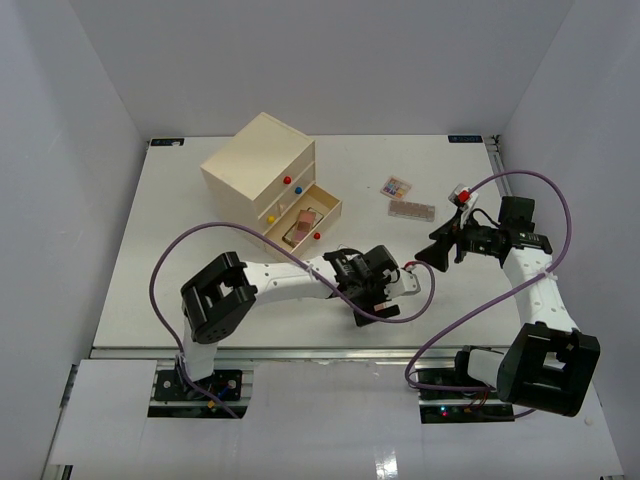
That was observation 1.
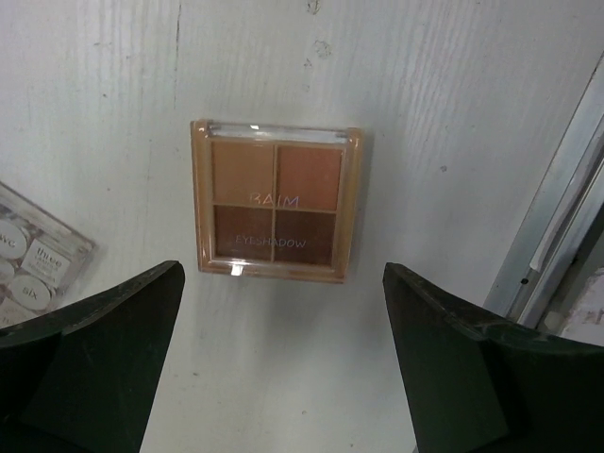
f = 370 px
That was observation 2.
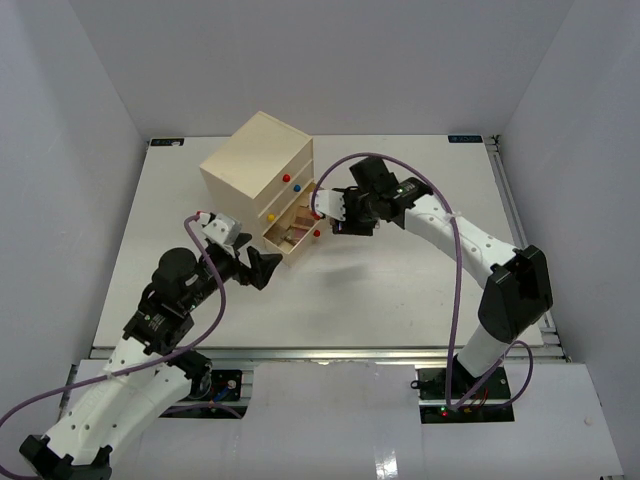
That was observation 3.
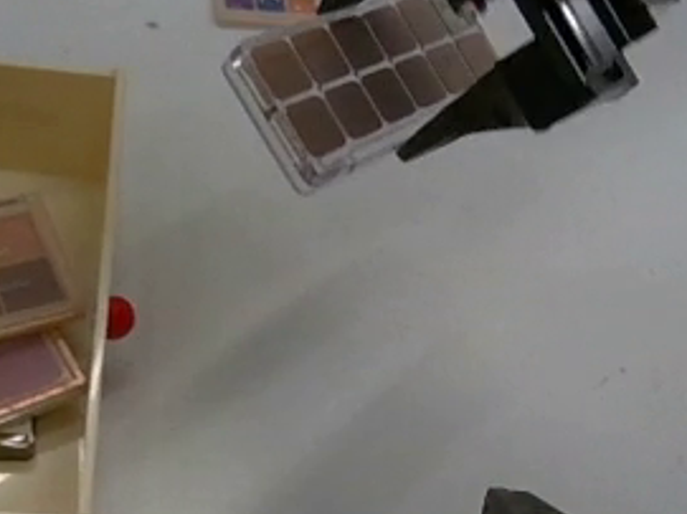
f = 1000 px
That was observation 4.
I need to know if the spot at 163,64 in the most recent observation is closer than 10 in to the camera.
No
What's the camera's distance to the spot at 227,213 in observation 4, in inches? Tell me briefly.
20.4 in from the camera.
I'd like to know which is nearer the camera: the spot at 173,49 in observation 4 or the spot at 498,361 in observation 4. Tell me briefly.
The spot at 498,361 in observation 4, by the look of it.
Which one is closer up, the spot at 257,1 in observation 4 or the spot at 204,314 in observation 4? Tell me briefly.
The spot at 204,314 in observation 4 is closest.
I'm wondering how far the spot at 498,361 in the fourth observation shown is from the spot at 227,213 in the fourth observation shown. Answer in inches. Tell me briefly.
Best guess: 6.1 in.
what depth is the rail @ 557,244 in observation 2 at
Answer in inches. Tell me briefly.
Maybe 6.4 in.
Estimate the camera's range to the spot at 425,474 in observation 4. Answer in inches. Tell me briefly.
Somewhere near 17.5 in.
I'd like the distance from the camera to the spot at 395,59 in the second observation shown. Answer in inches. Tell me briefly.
It's 5.5 in away.
